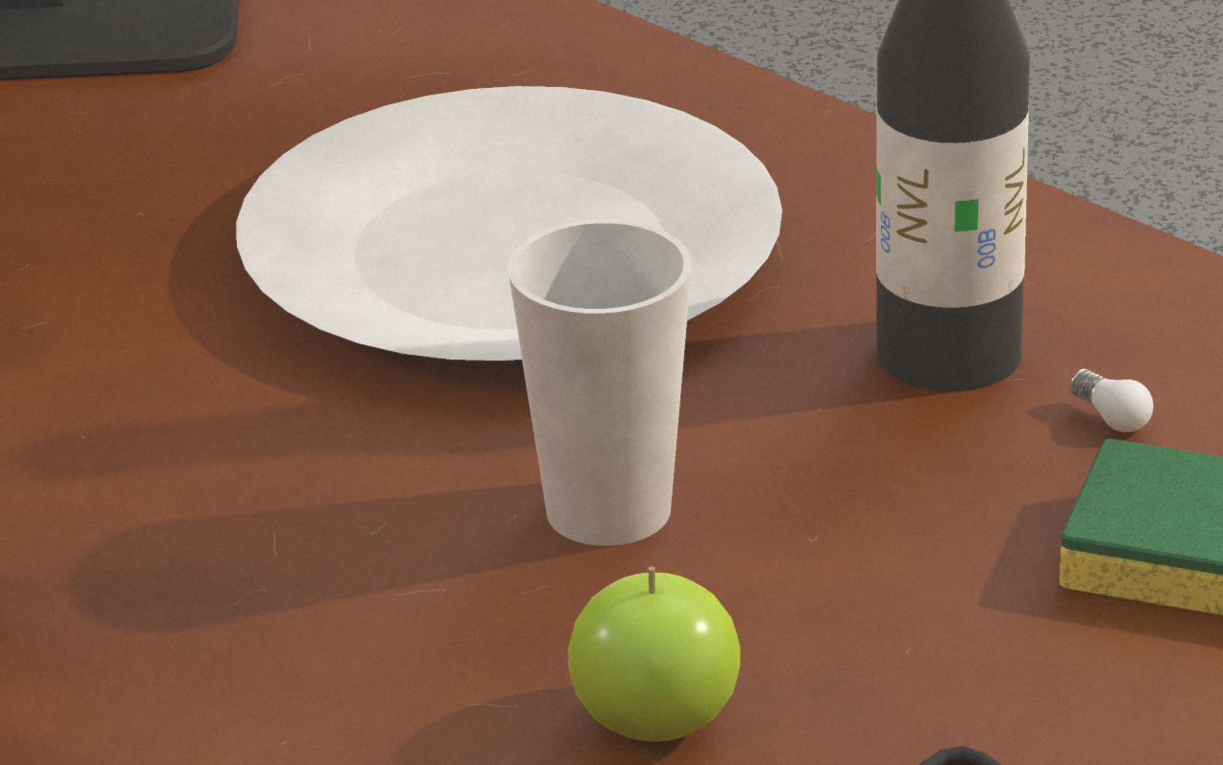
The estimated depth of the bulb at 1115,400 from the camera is 1.68 m.
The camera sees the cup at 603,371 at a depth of 1.58 m.
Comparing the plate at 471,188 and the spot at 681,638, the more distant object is the plate at 471,188.
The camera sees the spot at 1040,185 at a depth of 1.86 m.
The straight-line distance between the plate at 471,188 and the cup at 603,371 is 0.30 m.
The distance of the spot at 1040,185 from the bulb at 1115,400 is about 0.20 m.
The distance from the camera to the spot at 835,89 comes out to 3.48 m.
